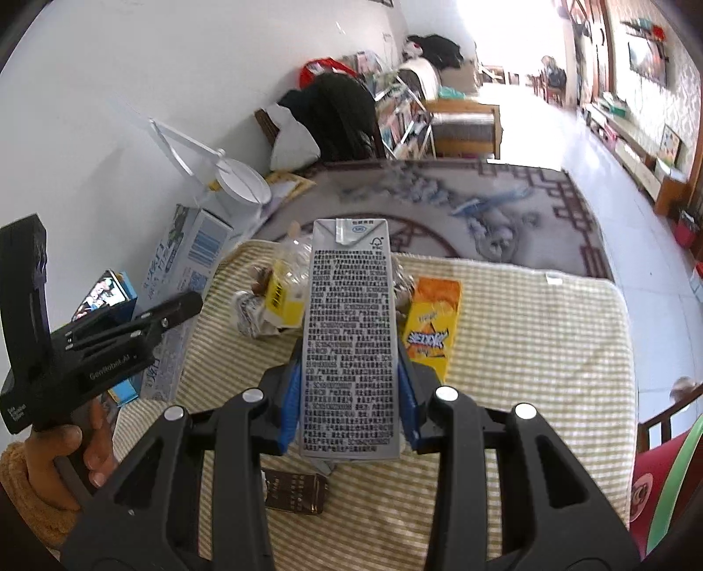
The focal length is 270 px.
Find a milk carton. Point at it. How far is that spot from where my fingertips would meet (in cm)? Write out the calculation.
Where the fingertips would meet: pixel (352, 349), depth ≈ 12.9 cm
Milk carton: pixel (347, 343), depth ≈ 10.3 cm
Ahead = object depth - fingertip depth = 10.3 - 12.9 = -2.6 cm
Right of the fingertips ≈ -0.2 cm
Down from the fingertips ≈ -1.0 cm
Distance = sqrt(ahead^2 + right^2 + down^2) = sqrt((-2.6)^2 + (-0.2)^2 + (-1.0)^2) = 2.8 cm
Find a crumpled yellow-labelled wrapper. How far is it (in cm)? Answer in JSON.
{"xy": [281, 299], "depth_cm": 32.8}
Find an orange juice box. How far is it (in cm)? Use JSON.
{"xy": [433, 325], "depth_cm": 28.0}
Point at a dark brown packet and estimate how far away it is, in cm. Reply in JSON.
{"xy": [295, 490], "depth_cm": 20.1}
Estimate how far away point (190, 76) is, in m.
0.481
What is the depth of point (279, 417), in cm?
7.3
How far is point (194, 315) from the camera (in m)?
0.170
